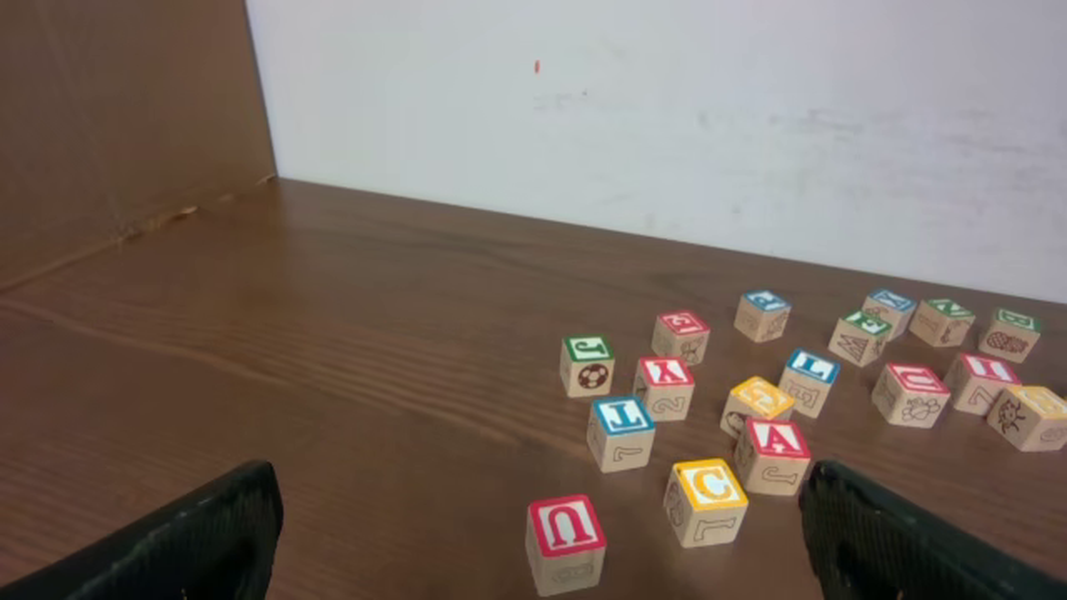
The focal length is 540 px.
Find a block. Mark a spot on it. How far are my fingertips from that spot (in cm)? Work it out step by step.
Where the fingertips would meet: at (531, 492), depth ~ 9.5 cm
Block: at (706, 500), depth ~ 26.6 cm
Ahead = object depth - fingertip depth = 26.6 - 9.5 = 17.1 cm
Right of the fingertips ~ 8.4 cm
Down from the fingertips ~ 6.5 cm
Straight-line distance = sqrt(ahead**2 + right**2 + down**2) = sqrt(17.1**2 + 8.4**2 + 6.5**2) = 20.1 cm
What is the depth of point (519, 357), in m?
0.408
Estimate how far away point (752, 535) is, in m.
0.285
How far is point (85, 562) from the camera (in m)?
0.060
